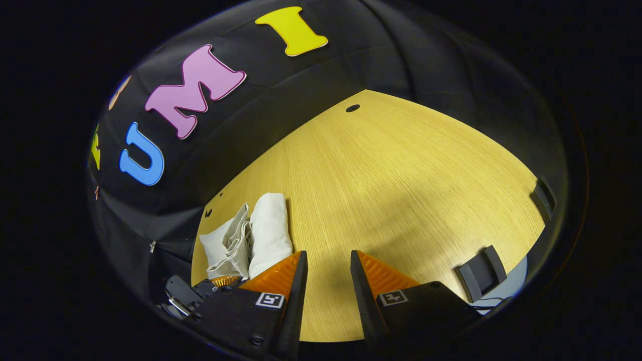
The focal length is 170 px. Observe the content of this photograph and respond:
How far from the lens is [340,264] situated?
0.679 ft

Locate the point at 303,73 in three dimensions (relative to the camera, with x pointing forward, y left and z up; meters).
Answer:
(0.443, 0.066, 0.452)

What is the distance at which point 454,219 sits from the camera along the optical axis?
0.492 feet

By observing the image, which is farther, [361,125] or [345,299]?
[361,125]

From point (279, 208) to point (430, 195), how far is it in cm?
28.8

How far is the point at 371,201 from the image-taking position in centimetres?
24.8

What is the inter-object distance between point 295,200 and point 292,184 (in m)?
0.06

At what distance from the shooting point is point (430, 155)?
0.23 meters

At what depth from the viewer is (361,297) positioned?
0.07 meters

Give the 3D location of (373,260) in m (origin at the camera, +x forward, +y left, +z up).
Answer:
(0.118, -0.044, -0.074)

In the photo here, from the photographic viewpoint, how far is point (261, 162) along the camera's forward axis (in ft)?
2.07

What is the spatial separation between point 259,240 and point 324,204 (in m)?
0.16

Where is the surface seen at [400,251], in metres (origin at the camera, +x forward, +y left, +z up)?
(0.172, -0.102, -0.098)

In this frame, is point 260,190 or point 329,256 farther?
point 260,190

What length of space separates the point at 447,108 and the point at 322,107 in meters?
0.50

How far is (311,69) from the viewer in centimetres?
43.9

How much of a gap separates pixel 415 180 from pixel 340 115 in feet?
1.32

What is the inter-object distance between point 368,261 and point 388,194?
0.15 m

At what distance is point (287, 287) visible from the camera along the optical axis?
8.5 cm

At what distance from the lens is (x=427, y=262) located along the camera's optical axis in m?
0.14

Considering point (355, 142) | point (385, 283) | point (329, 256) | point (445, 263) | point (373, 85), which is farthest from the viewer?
point (373, 85)

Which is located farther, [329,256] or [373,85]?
[373,85]

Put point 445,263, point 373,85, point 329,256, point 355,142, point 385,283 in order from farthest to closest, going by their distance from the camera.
point 373,85 → point 355,142 → point 329,256 → point 445,263 → point 385,283
